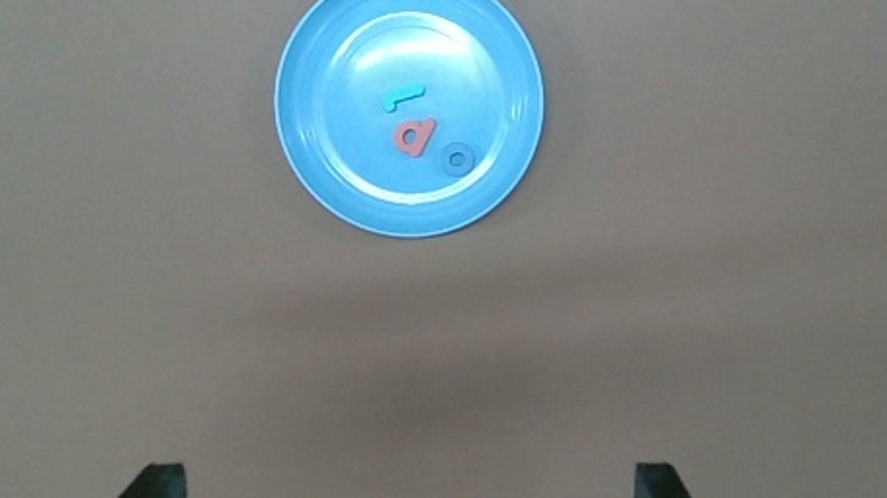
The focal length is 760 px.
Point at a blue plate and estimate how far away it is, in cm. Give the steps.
Location: (409, 77)
Edge pixels: (276, 102), (542, 102)
Apparent size = 542 − 276 = 266 px
Real size ≈ 19.6 cm
Distance = focal length × real size / apparent size = 760 × 19.6 / 266 = 56.0 cm
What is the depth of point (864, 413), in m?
0.61
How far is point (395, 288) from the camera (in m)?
0.60
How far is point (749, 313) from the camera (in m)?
0.60
